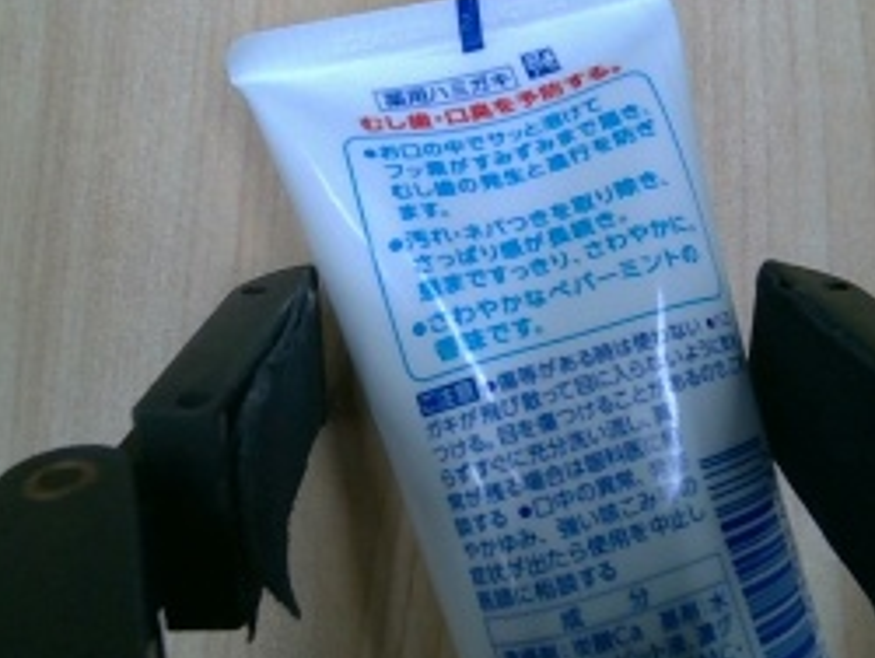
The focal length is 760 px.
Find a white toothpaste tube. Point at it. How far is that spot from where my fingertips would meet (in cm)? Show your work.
Where the fingertips would meet: at (535, 306), depth ~ 11.2 cm
White toothpaste tube: at (474, 117), depth ~ 10.0 cm
Forward = object depth - fingertip depth = 10.0 - 11.2 = -1.2 cm
Right of the fingertips ~ -0.9 cm
Down from the fingertips ~ -2.5 cm
Total distance = sqrt(forward**2 + right**2 + down**2) = sqrt((-1.2)**2 + (-0.9)**2 + (-2.5)**2) = 2.9 cm
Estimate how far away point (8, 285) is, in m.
0.102
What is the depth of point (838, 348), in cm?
7.5
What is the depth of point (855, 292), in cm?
8.3
